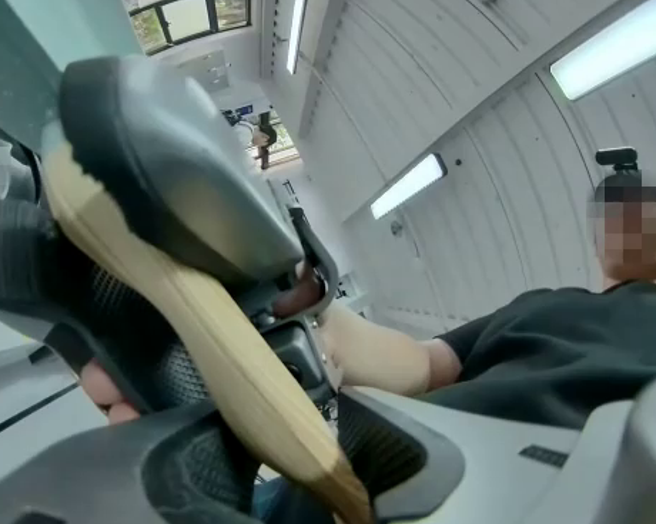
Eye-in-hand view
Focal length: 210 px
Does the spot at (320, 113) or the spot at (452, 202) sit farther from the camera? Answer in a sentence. Of the spot at (320, 113) and the spot at (452, 202), the more distant from the viewpoint is the spot at (320, 113).
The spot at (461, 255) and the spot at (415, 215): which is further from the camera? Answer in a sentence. Given the spot at (461, 255) and the spot at (415, 215), the farther one from the lens is the spot at (415, 215).
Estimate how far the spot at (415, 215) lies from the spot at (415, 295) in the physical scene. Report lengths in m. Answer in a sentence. The spot at (415, 215) lies at a distance from the spot at (415, 295) of about 1.16 metres.
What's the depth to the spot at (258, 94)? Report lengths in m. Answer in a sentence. From the lens, the spot at (258, 94) is about 3.69 metres away.
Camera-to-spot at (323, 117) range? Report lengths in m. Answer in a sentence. The depth at the spot at (323, 117) is 3.02 metres.
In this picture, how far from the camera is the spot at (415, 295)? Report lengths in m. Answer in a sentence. The camera sees the spot at (415, 295) at a depth of 2.97 metres.
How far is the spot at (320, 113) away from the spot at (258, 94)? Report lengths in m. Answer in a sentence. A straight line from the spot at (320, 113) to the spot at (258, 94) would be 1.80 metres long.
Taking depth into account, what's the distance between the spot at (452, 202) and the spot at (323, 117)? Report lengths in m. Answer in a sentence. A string stretched from the spot at (452, 202) to the spot at (323, 117) would measure 2.30 metres.
